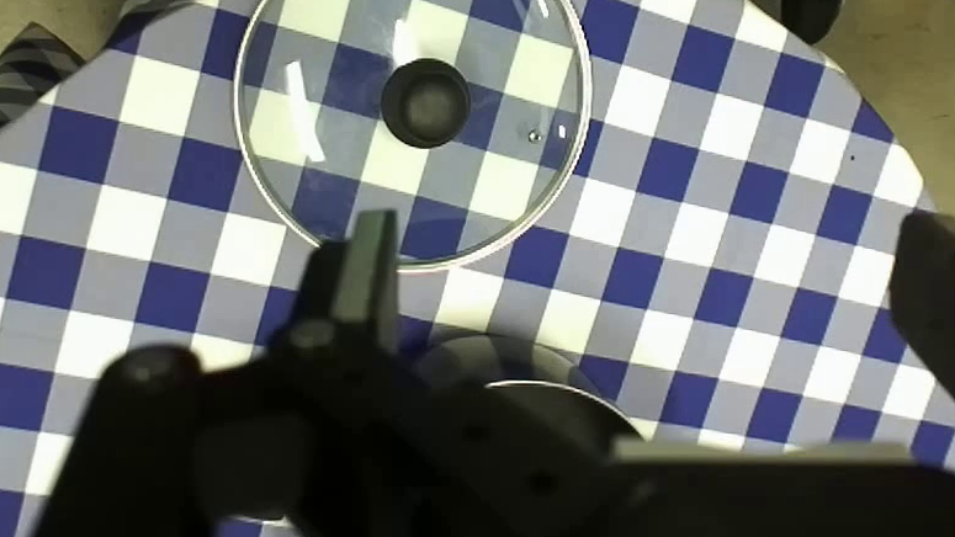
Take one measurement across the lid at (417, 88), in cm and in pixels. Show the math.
Real size ≈ 24.4 cm
Opposite edges: (246, 37), (583, 139)
Size in pixels = √((583 − 246)² + (139 − 37)²) = 352 px
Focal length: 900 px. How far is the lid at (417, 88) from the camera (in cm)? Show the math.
Distance = focal length × real size / size in pixels = 900 × 24.4 / 352 = 62.4 cm
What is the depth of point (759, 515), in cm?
8.9
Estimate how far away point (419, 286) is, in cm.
65.0
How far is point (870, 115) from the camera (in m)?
0.709
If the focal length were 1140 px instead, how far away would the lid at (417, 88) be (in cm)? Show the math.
Distance = focal length × real size / size in pixels = 1140 × 24.4 / 352 = 79.0 cm
